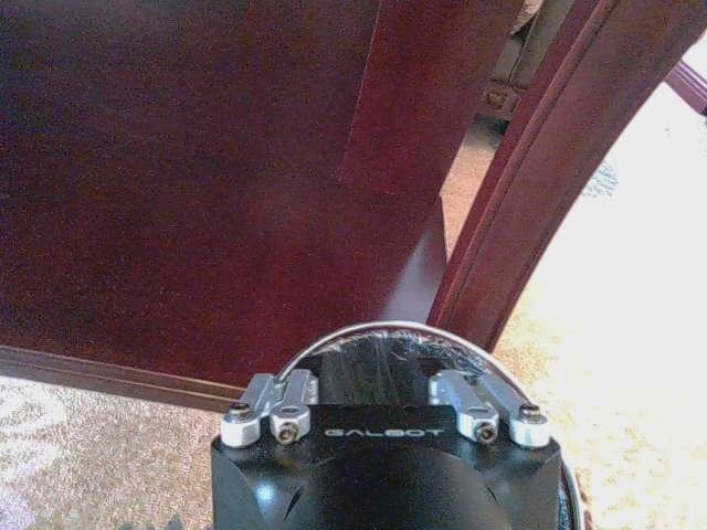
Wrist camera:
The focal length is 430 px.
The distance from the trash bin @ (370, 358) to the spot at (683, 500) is 0.58 meters.
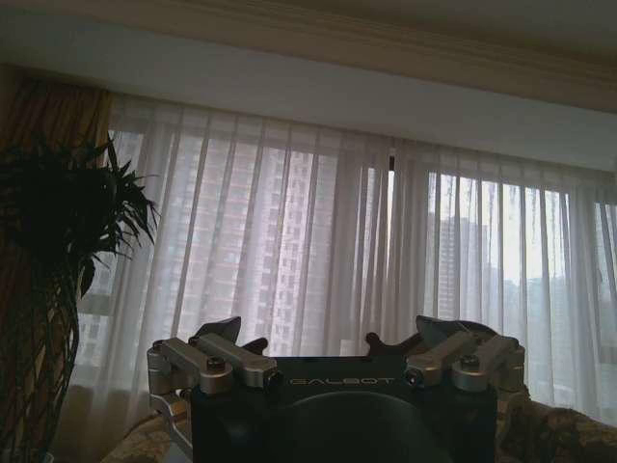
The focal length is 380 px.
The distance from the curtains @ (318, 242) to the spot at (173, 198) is 1.02 meters.
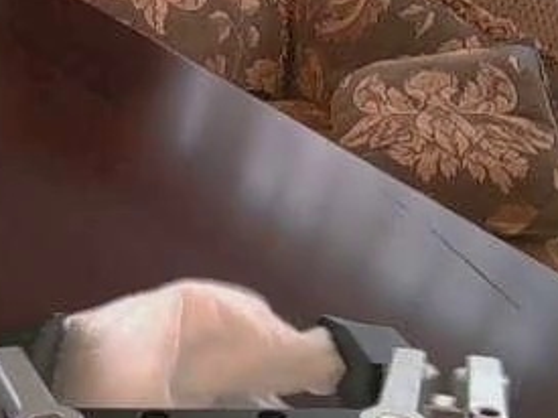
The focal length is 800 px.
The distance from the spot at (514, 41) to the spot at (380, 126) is 0.32 meters.
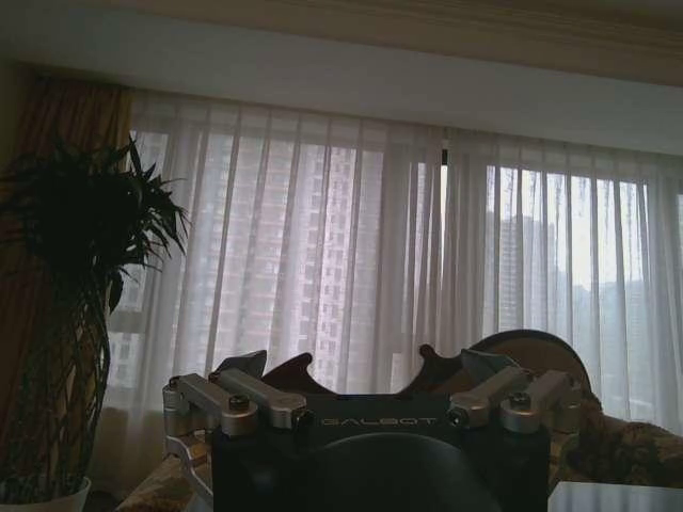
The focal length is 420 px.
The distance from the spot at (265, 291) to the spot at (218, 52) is 1.29 meters.
